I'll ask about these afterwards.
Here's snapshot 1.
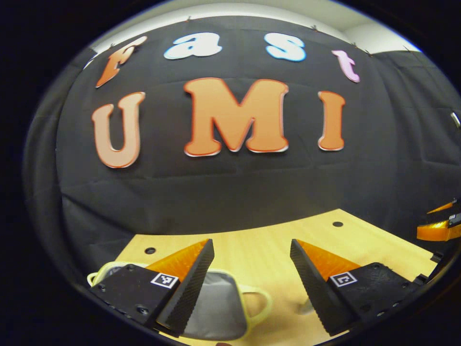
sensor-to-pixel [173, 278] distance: 3.0 inches
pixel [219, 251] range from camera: 19.6 inches
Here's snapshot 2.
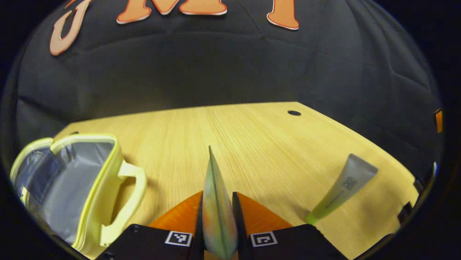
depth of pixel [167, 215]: 3.4 inches
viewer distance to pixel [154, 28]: 13.7 inches
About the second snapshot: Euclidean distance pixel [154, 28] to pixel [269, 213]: 23.9 inches
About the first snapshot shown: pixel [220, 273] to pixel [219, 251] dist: 6.7 inches
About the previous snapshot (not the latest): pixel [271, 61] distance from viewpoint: 15.5 inches
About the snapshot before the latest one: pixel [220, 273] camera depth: 12.9 inches
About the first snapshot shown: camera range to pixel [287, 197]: 23.4 inches
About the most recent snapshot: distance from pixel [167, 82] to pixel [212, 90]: 6.8 inches
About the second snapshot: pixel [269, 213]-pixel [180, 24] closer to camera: pixel [269, 213]
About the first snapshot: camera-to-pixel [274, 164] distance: 21.3 inches
